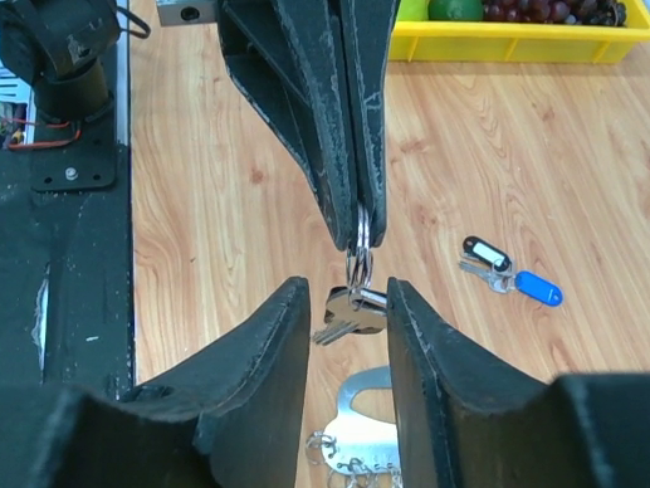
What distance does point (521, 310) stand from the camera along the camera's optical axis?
1.618 ft

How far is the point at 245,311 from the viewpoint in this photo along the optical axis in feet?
1.518

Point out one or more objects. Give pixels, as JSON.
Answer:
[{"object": "keyring", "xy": [361, 264]}]

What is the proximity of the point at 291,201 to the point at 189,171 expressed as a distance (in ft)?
0.333

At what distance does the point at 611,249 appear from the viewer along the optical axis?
53.8cm

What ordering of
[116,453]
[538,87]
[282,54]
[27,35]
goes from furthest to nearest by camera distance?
1. [538,87]
2. [27,35]
3. [282,54]
4. [116,453]

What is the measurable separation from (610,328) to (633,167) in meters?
0.213

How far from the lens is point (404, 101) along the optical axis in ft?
1.962

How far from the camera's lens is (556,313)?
49.6 cm

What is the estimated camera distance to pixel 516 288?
503 mm

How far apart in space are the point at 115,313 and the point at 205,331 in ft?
0.241

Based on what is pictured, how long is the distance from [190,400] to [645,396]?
0.053 m

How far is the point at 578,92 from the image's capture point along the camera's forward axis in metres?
0.643

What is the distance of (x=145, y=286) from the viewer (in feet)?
1.518

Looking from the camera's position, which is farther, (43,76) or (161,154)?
(161,154)

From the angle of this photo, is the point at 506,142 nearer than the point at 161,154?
No

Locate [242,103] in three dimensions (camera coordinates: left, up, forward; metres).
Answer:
(0.086, 0.148, 0.568)

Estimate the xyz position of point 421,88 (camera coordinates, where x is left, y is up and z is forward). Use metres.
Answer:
(-0.112, 0.179, 0.610)
